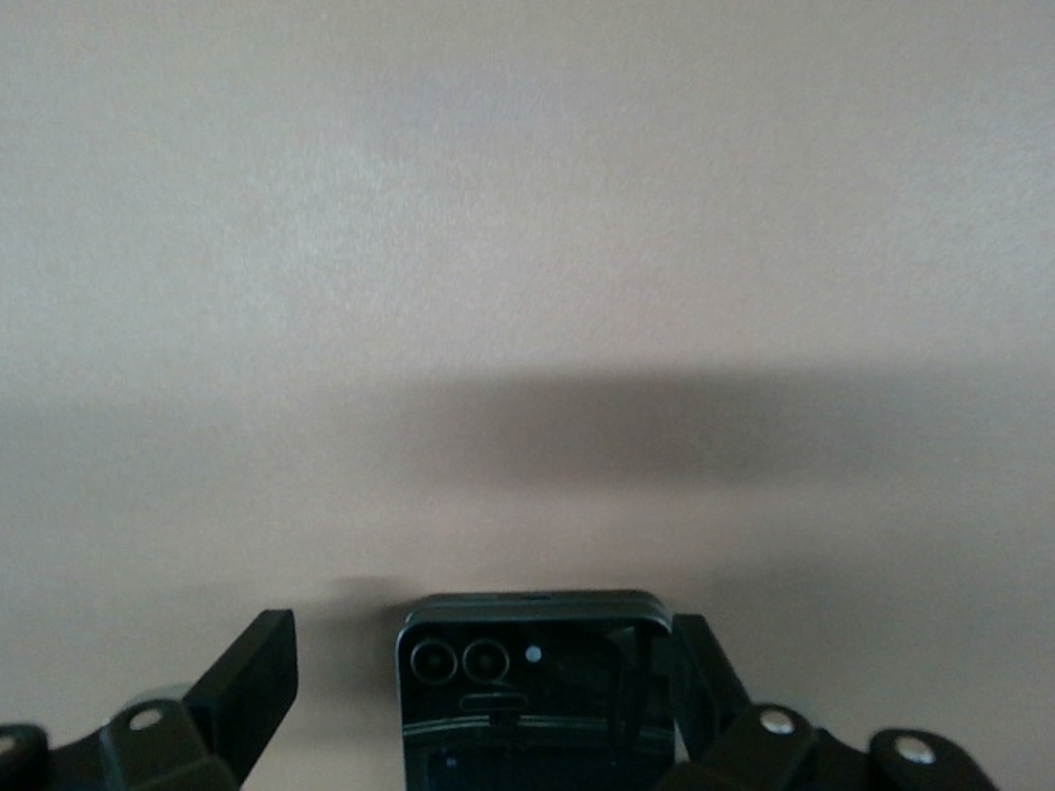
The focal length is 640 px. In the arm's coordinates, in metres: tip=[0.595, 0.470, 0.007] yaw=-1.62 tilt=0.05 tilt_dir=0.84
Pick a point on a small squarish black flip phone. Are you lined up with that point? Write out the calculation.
Small squarish black flip phone: pixel (538, 691)
Spot straight below the gripper: (489, 630)
Gap right in the image ≈ 0.012 m
Gap up in the image ≈ -0.017 m
Image right, in the arm's axes = (cos(yaw), sin(yaw)) = (cos(-1.62), sin(-1.62)) = (-0.049, -0.999)
Image up, in the arm's axes = (-sin(yaw), cos(yaw)) = (0.999, -0.049)
Move = gap right × image right + gap up × image up = 0.012 × (-0.049, -0.999) + (-0.017) × (0.999, -0.049) = (-0.018, -0.011) m
Goal = tip + move = (0.595, 0.470) + (-0.018, -0.011) = (0.577, 0.459) m
Length of the move = √((-0.018)² + (-0.011)²) = 0.021 m
Lined up (within 0.02 m)? 0.021 ≥ 0.02, so no
